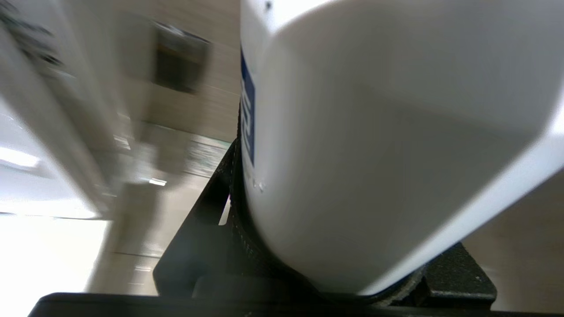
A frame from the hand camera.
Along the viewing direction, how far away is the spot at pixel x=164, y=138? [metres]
0.86
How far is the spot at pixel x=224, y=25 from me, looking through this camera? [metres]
0.45
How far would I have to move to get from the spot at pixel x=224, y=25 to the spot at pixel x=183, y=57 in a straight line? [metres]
0.10
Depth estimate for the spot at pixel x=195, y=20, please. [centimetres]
44
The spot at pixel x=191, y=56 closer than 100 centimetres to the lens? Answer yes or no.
yes
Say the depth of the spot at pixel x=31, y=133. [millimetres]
174
